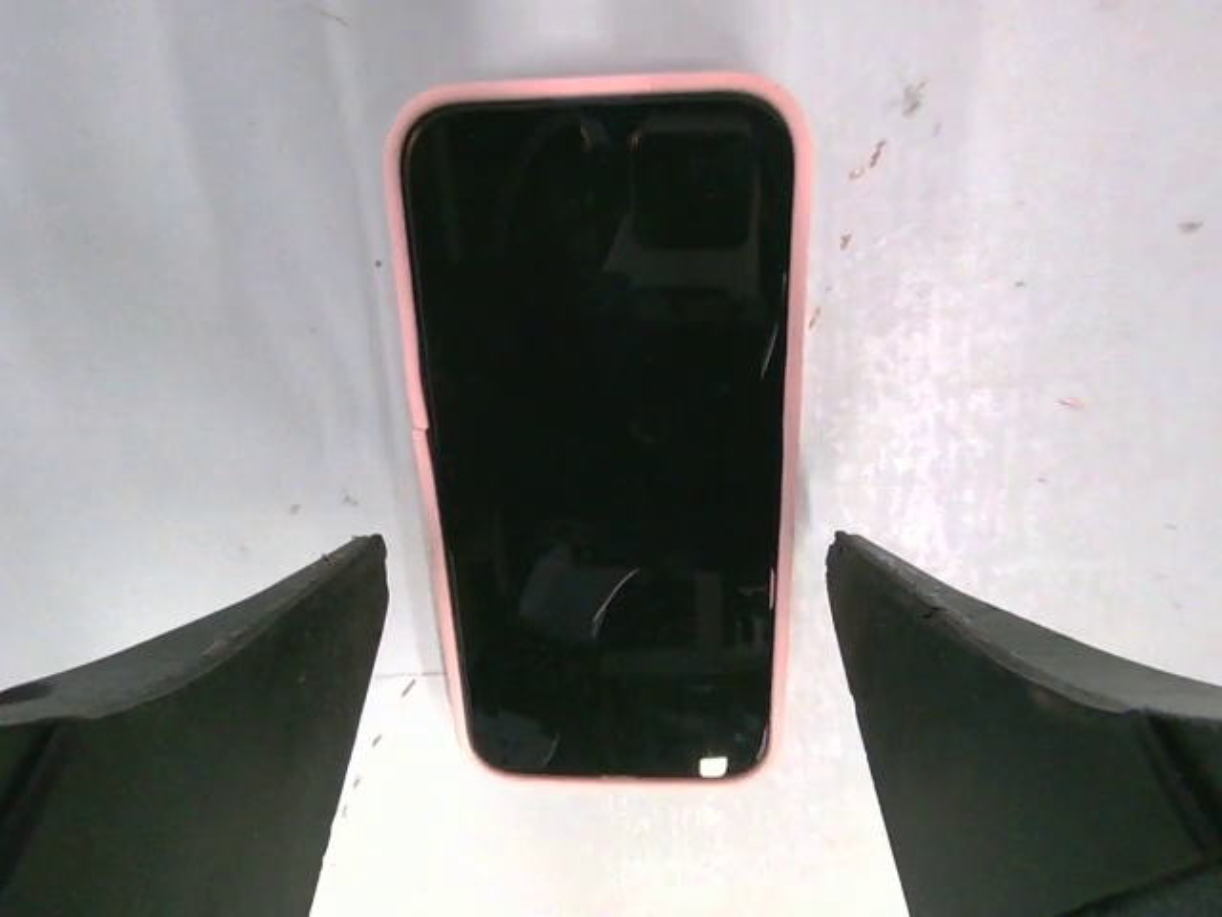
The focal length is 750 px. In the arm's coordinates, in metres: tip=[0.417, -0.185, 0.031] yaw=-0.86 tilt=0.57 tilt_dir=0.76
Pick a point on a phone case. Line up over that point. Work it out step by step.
Phone case: pixel (596, 90)
Where the gripper would land: (609, 542)
Gap right in the image ≈ -0.001 m
Gap up in the image ≈ 0.084 m
Image right, in the arm's axes = (cos(yaw), sin(yaw)) = (cos(-0.86), sin(-0.86)) = (0.652, -0.758)
Image up, in the arm's axes = (-sin(yaw), cos(yaw)) = (0.758, 0.652)
Move = gap right × image right + gap up × image up = -0.001 × (0.652, -0.758) + 0.084 × (0.758, 0.652) = (0.063, 0.056) m
Target = tip + move = (0.417, -0.185) + (0.063, 0.056) = (0.480, -0.129) m
Length of the move = √(0.063² + 0.056²) = 0.084 m
Lined up before moving (within 0.02 m)? 0.084 ≥ 0.02, so no
